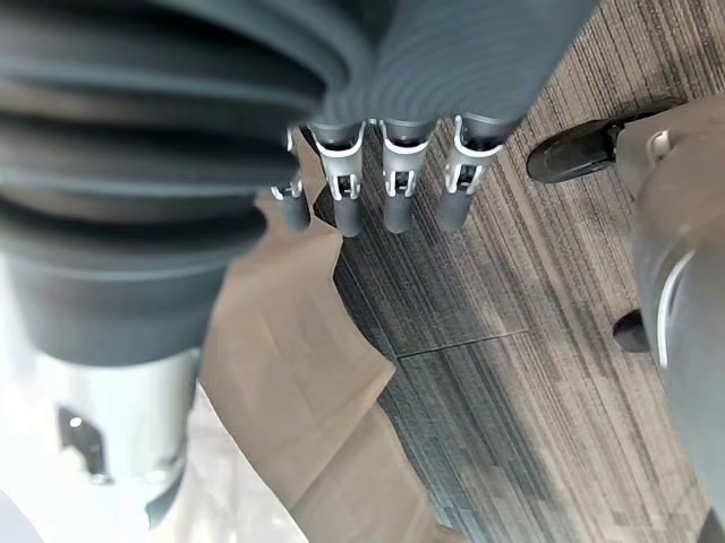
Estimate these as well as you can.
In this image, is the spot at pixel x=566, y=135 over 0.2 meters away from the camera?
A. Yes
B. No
A. Yes
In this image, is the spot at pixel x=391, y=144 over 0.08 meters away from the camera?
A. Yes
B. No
A. Yes
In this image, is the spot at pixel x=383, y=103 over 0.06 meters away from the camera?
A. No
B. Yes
B. Yes
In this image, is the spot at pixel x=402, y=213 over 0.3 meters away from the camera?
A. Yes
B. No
B. No
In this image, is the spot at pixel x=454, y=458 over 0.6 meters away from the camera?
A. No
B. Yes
B. Yes
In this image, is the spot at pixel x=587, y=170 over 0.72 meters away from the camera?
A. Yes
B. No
B. No
